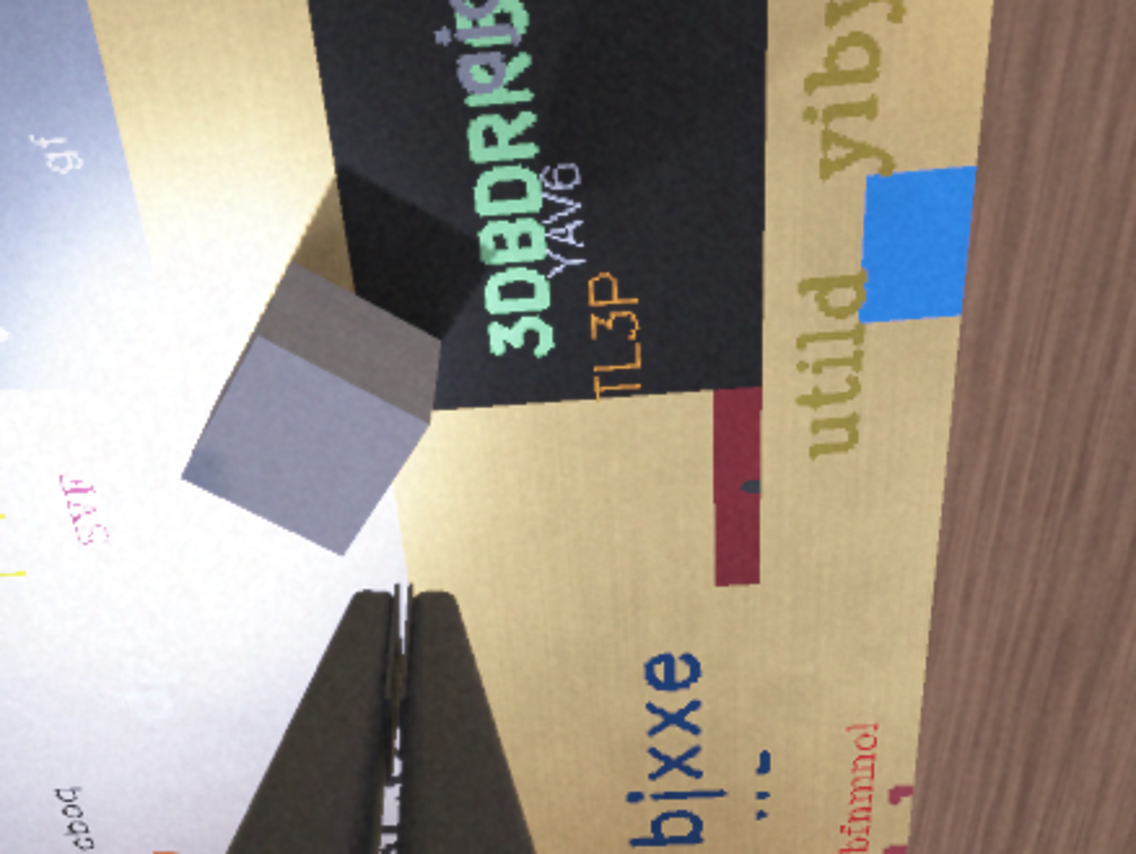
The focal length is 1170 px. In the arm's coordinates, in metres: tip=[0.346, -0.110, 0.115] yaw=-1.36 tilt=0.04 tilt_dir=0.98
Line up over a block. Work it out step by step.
Block: at (317, 411)
Spot straight below the gripper: (437, 370)
Offset right in the image ≈ -0.018 m
Offset up in the image ≈ 0.009 m, ignoring height (the point only appears below the landing spot because of the viewpoint)
Image right, in the arm's axes = (cos(yaw), sin(yaw)) = (cos(-1.36), sin(-1.36)) = (0.209, -0.978)
Image up, in the arm's axes = (-sin(yaw), cos(yaw)) = (0.978, 0.209)
Move = offset right * image right + offset up * image up = -0.018 * (0.209, -0.978) + 0.009 * (0.978, 0.209) = (0.005, 0.019) m
Goal = tip + move = (0.346, -0.110) + (0.005, 0.019) = (0.351, -0.091) m
Length of the move = sqrt(0.005^2 + 0.019^2) = 0.01965 m
Lined up already (within 0.02 m)? 0.01965 < 0.02, so yes
